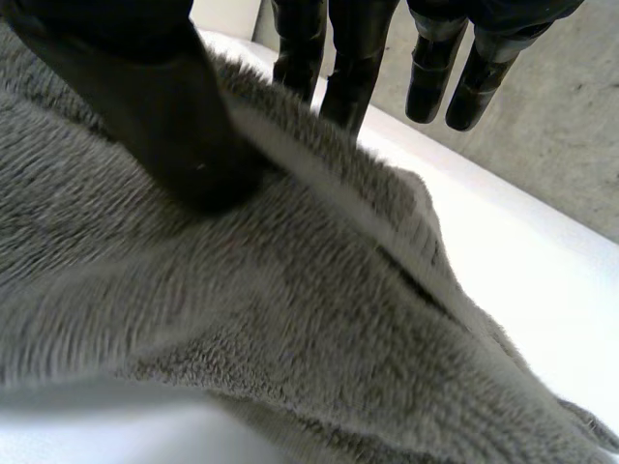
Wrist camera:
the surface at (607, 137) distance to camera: 0.494 metres
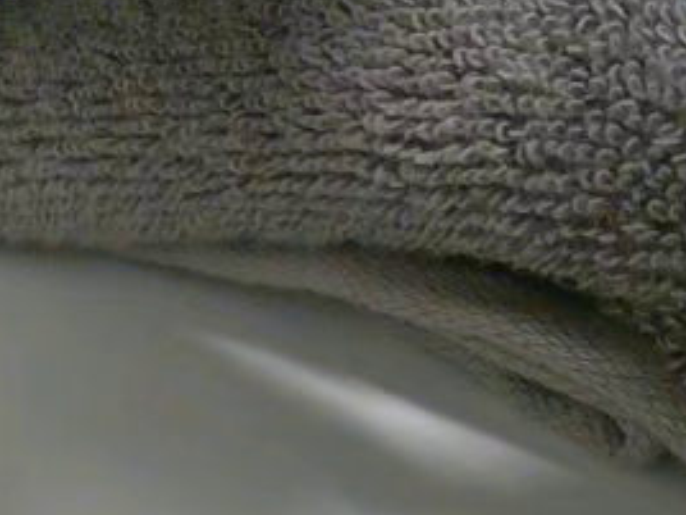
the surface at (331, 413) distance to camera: 0.275 metres
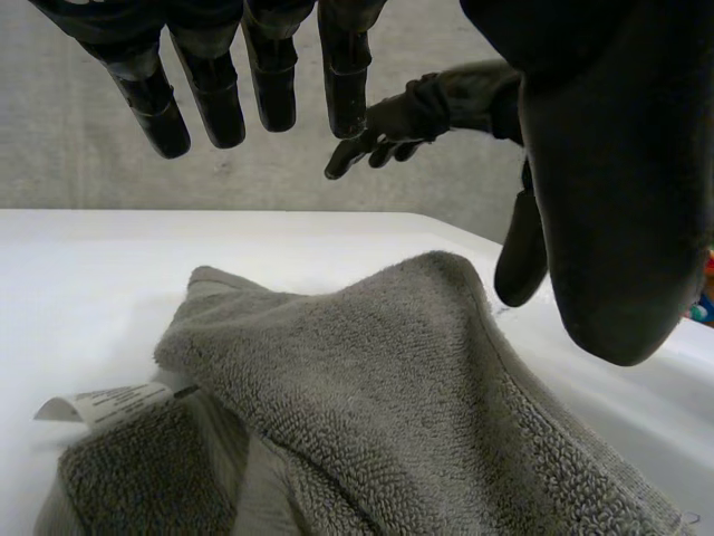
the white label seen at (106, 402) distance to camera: 0.209 metres
